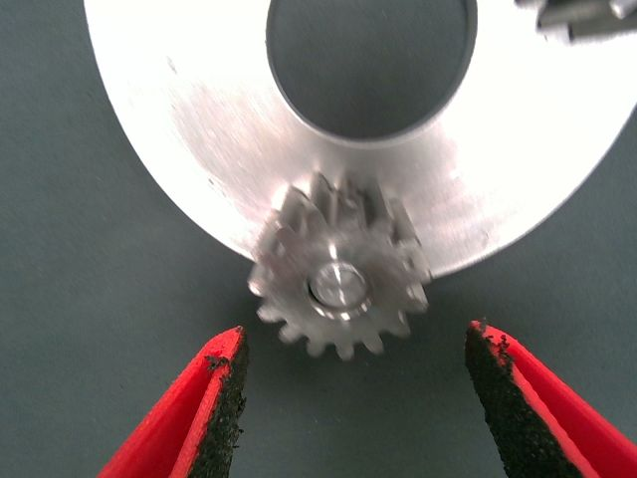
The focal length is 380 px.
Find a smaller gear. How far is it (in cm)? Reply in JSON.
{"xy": [339, 273], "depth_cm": 9.4}
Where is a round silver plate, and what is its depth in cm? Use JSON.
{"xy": [538, 109], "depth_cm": 9.9}
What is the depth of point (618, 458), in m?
0.061
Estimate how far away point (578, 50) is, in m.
0.093
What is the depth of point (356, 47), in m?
0.100
